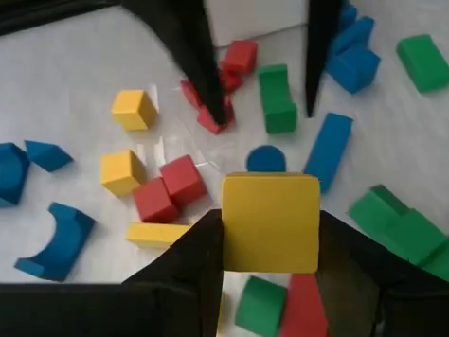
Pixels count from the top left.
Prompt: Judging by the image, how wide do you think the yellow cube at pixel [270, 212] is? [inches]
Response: 1.2 inches

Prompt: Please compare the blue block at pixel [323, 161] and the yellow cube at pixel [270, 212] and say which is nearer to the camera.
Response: the yellow cube

